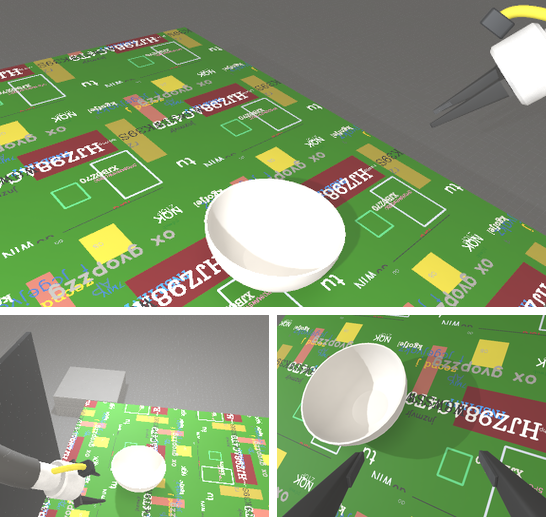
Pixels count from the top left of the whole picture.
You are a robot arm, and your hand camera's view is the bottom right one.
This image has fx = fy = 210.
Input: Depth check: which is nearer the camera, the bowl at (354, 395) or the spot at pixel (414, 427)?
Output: the spot at pixel (414, 427)
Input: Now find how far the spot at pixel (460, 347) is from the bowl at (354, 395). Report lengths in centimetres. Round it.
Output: 23 centimetres
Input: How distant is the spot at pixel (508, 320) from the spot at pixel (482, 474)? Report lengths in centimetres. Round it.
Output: 30 centimetres
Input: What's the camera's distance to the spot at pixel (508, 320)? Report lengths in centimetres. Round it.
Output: 40 centimetres
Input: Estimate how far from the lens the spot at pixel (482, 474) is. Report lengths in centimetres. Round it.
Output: 30 centimetres
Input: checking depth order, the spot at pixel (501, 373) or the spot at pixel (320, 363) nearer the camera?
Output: the spot at pixel (501, 373)
